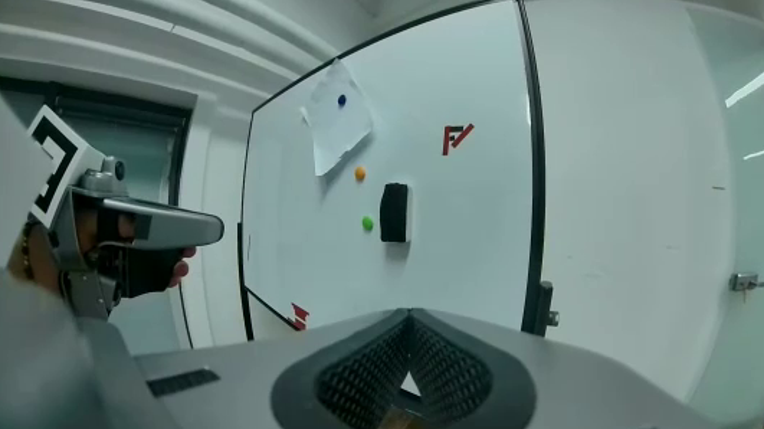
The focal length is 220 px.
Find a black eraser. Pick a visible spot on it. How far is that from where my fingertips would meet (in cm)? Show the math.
Where the fingertips would meet: at (395, 300), depth ≈ 10.7 cm
Black eraser: at (394, 205), depth ≈ 41.0 cm
Forward = object depth − fingertip depth = 41.0 − 10.7 = 30.3 cm
Right of the fingertips ≈ -1.9 cm
Down from the fingertips ≈ -4.0 cm
Total distance = √(forward² + right² + down²) = √(30.3² + (-1.9)² + (-4.0)²) = 30.6 cm
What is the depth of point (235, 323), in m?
0.976
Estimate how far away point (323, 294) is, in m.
0.561
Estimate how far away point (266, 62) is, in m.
1.039
